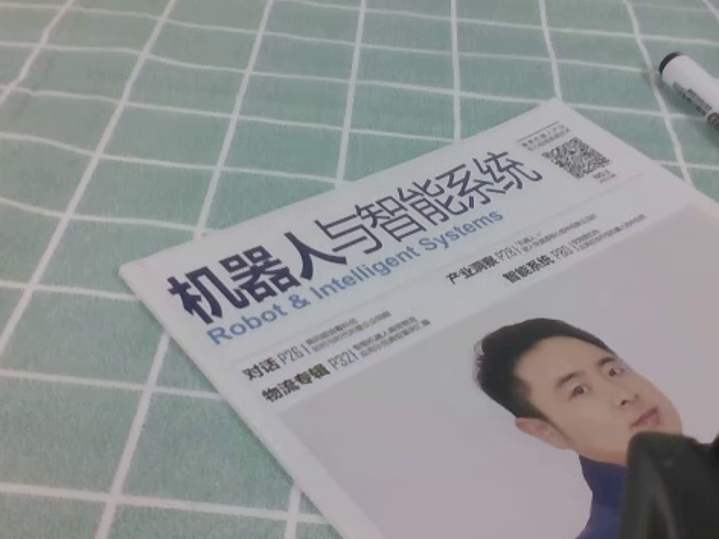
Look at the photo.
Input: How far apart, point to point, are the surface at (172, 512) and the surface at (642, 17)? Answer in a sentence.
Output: It comes to 15.3 inches.
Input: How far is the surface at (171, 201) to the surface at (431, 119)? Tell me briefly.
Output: Around 5.0 inches, point to point.
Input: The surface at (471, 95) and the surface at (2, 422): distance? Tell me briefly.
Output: Approximately 10.2 inches.
